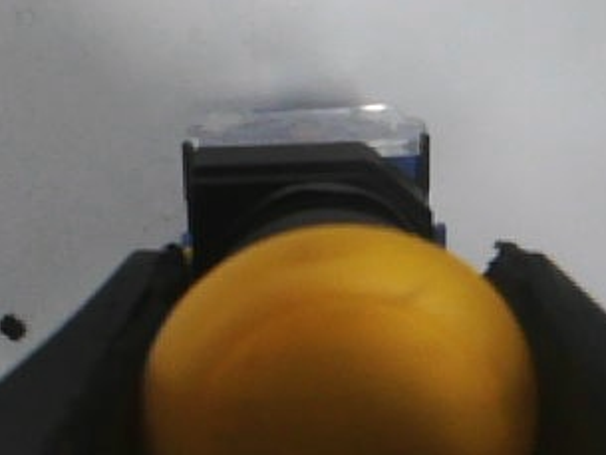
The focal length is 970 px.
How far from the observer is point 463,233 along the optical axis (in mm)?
195

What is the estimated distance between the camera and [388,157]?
14.3 centimetres

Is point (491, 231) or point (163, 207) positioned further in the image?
point (491, 231)

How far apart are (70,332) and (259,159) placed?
0.136 feet

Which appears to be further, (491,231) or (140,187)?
(491,231)

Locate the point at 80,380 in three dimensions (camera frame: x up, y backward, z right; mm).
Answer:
(-14, -92, -20)

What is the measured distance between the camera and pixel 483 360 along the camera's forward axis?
0.097m

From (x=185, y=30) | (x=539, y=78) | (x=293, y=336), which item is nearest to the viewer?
(x=293, y=336)

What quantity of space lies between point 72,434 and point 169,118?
0.310 feet

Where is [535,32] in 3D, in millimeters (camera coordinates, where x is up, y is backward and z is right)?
(38, -187, 46)

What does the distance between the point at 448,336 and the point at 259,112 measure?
8.9 cm

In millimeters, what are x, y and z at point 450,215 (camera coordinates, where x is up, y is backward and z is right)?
(2, -193, 29)

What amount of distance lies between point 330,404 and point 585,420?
0.024 meters

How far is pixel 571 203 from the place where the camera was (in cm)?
20.0

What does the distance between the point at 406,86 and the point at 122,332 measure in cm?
9.5

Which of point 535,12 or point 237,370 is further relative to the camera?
point 535,12

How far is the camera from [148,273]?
0.394 ft

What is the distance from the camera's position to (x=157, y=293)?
12.0cm

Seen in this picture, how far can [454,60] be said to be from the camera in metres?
0.183

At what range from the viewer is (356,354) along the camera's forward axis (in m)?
0.093

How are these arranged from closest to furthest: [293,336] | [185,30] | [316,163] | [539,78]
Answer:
[293,336] < [316,163] < [185,30] < [539,78]

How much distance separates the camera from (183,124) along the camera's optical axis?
0.564 ft

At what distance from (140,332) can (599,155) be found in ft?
0.400
